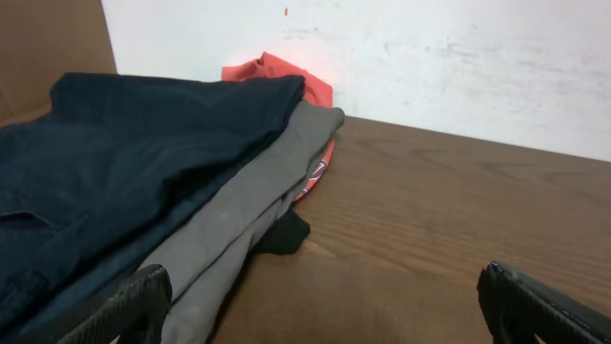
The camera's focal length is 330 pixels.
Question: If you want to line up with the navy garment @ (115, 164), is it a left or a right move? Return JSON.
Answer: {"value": "left"}

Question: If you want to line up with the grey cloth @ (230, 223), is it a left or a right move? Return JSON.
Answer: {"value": "left"}

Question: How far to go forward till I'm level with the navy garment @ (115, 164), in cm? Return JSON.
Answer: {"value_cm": 21.0}

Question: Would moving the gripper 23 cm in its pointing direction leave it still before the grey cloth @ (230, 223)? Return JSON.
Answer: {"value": false}

